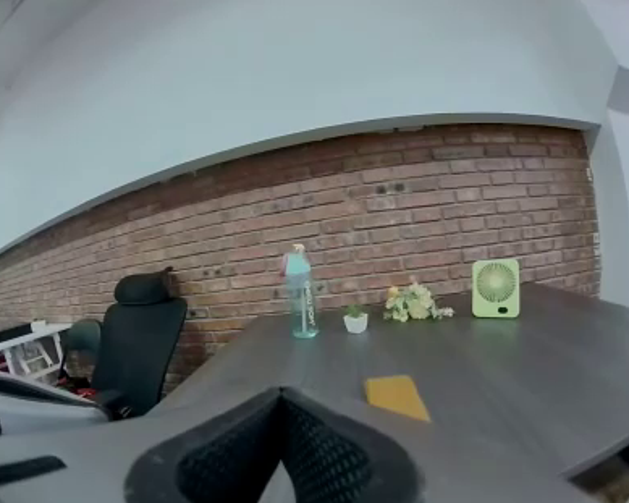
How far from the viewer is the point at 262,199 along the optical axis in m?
0.999

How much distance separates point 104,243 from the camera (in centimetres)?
108.8

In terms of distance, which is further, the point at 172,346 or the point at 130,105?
the point at 130,105

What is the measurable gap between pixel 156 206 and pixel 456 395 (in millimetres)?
1318

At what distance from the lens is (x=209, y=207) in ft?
3.353

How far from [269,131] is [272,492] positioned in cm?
97.4

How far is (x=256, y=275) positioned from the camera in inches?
39.65

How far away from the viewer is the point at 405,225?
951 mm

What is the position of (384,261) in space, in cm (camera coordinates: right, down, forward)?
(27.6, 3.6, 95.9)

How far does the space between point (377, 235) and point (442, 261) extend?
11.18 inches

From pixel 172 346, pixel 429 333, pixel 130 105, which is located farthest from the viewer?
pixel 130 105

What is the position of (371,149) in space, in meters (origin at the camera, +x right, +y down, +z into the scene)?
(0.232, -0.411, 0.956)

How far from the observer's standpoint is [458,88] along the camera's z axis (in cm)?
78.5

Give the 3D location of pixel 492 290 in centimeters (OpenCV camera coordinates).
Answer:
(52.1, 10.4, 63.5)

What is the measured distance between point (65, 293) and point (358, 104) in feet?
6.594

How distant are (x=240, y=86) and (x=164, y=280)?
0.851m

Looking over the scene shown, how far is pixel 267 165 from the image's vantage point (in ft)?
3.264

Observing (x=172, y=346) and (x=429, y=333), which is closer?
(x=429, y=333)

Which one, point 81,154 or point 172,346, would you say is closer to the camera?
point 172,346

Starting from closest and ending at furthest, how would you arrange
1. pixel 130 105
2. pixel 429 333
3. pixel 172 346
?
1. pixel 429 333
2. pixel 172 346
3. pixel 130 105

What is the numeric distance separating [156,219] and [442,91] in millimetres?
1349

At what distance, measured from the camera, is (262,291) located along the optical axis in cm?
100.6

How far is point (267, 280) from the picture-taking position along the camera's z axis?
1.003m
